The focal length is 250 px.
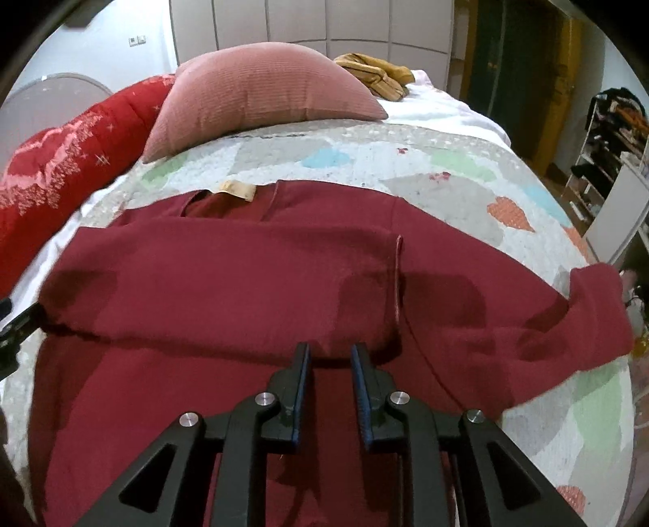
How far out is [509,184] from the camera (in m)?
0.242

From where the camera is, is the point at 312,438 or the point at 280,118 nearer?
the point at 312,438

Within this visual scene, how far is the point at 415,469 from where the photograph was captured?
0.158ft

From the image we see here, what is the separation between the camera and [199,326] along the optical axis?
135mm

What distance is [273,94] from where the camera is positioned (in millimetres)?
299

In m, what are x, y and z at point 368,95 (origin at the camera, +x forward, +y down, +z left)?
(0.340, -0.339, -0.075)

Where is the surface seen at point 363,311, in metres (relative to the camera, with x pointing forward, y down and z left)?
(0.137, 0.013, -0.021)

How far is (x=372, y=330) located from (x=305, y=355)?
41 millimetres

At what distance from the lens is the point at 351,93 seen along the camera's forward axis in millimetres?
329

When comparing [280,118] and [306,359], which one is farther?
[280,118]

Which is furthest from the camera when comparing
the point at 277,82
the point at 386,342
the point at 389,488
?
the point at 277,82

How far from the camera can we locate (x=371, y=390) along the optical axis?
83 mm

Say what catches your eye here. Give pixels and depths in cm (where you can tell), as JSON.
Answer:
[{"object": "quilt", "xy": [365, 162], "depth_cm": 26.3}, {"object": "tan neck label", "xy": [237, 189], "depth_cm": 21.5}, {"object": "red blanket", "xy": [61, 162]}, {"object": "pink pillow", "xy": [260, 93], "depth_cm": 29.1}]

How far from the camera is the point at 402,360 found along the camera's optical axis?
0.123 meters

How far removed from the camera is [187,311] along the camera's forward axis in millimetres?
142

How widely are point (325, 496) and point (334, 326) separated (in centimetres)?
8.9

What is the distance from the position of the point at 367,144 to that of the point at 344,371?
11.90 inches

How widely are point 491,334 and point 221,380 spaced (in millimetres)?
153
